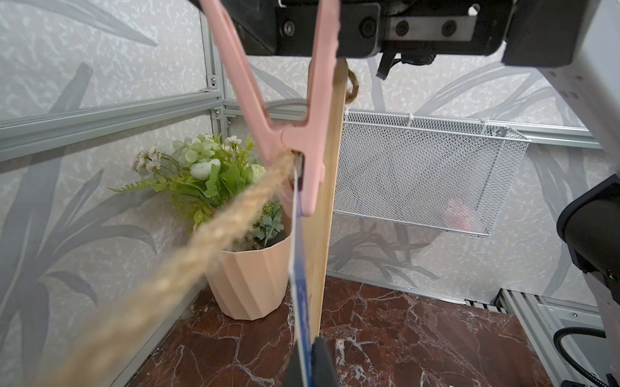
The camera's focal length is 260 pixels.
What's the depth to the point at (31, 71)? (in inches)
11.8 inches
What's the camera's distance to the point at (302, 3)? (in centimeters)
13.0 centimeters
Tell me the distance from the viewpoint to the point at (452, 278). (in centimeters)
67.7 centimeters
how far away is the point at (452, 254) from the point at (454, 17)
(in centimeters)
64.8 centimeters
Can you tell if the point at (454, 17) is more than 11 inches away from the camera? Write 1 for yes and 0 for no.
0
